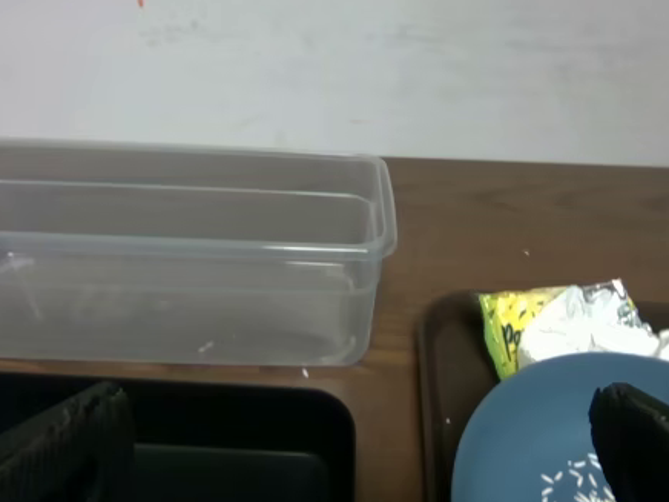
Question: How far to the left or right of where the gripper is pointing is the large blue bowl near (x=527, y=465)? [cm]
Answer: right by 8.5

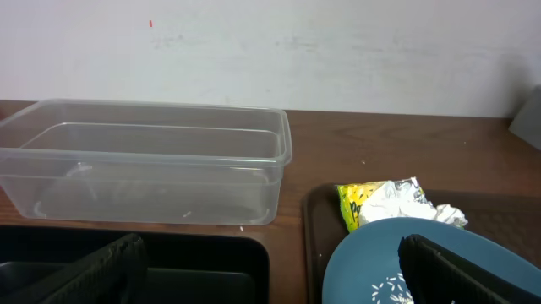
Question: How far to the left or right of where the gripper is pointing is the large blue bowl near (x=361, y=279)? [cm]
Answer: right by 8.3

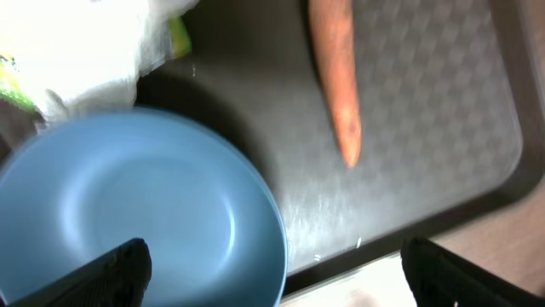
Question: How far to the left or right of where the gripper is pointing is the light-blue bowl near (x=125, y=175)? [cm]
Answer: left by 11.9

